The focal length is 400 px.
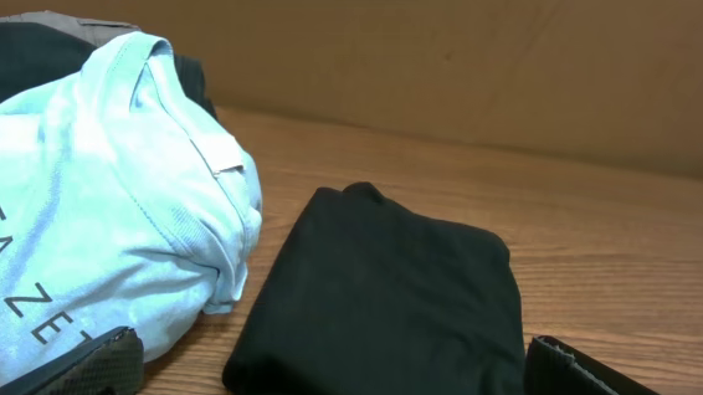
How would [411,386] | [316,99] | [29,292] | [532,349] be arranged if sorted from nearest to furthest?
1. [532,349]
2. [29,292]
3. [411,386]
4. [316,99]

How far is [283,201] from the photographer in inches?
16.68

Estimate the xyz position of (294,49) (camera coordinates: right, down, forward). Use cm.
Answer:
(-7.7, -20.1, 54.9)

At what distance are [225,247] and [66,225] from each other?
3.31 inches

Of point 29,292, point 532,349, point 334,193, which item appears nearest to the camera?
point 532,349

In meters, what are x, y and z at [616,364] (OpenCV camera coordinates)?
(0.221, 0.139, 0.337)

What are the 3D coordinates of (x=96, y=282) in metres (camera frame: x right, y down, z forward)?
(-0.119, 0.040, 0.182)

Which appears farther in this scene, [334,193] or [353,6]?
[353,6]

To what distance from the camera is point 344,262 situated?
29.9 cm

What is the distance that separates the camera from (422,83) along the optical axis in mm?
596

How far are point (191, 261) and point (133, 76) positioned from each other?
0.13 m

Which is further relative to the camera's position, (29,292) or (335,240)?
(335,240)

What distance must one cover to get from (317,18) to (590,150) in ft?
1.71

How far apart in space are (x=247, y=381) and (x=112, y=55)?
218 mm

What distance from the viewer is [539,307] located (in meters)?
0.38

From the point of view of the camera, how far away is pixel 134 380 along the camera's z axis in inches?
3.57

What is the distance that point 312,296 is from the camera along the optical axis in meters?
0.26

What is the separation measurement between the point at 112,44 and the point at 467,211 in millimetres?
395

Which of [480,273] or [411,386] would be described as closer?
[411,386]

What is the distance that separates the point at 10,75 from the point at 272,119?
35.7 centimetres

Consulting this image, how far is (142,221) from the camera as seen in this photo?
0.661 ft

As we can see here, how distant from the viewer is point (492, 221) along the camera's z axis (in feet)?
1.59

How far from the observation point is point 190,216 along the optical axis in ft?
0.72
